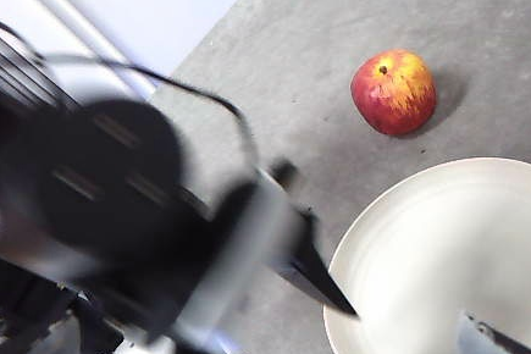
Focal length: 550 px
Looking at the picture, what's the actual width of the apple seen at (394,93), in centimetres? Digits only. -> 6.8
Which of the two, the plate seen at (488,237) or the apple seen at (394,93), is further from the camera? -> apple
